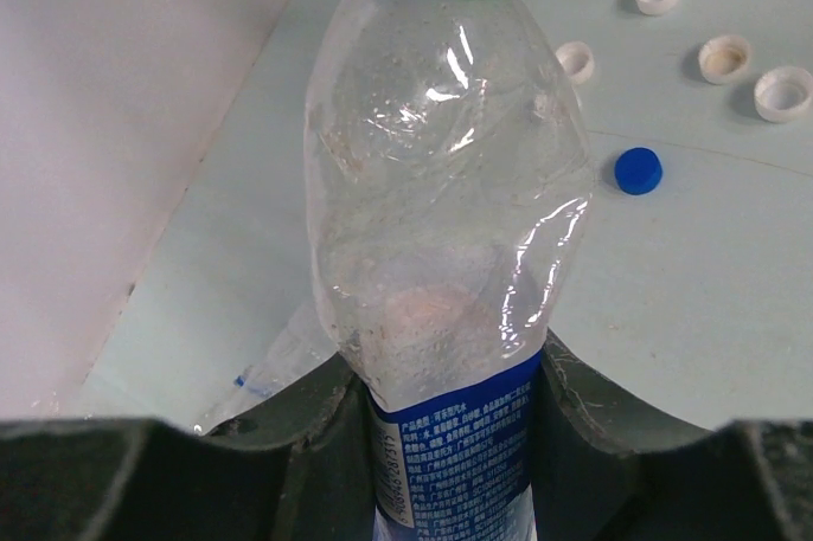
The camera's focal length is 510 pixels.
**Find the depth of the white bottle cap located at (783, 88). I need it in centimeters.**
That's 31.4 cm.

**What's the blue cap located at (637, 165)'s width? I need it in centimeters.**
Something like 3.0 cm.

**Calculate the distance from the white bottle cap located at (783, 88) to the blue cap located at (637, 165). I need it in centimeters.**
Approximately 9.8 cm.

